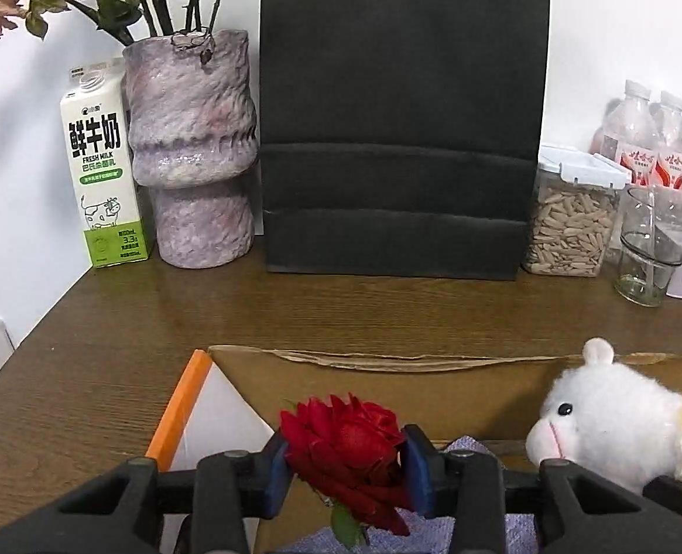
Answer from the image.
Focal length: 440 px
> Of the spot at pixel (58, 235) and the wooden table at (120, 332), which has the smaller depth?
wooden table at (120, 332)
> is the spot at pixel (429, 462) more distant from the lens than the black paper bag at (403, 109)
no
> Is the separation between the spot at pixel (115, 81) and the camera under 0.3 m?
no
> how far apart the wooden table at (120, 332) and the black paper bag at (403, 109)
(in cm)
31.9
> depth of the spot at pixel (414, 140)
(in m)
0.381
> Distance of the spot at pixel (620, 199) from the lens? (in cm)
39.8
